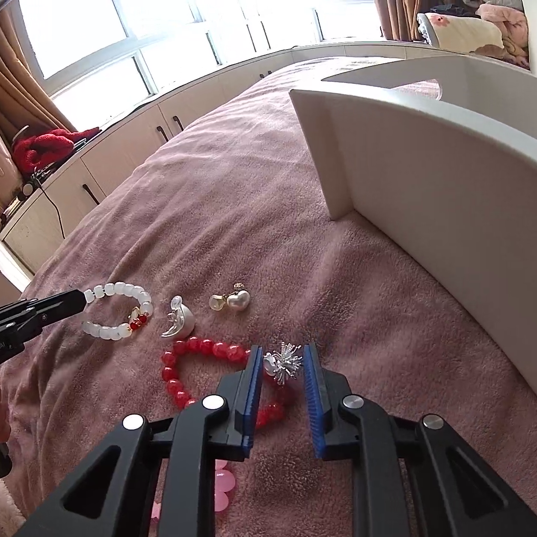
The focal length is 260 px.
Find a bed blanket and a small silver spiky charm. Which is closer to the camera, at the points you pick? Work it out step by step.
Bed blanket: pixel (226, 205), depth ≈ 21.2 cm
Small silver spiky charm: pixel (283, 366), depth ≈ 12.4 cm
Comparison: 12.4 < 21.2
Closer: small silver spiky charm
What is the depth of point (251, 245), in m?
0.178
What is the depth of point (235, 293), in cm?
15.8
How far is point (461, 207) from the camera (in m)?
0.076
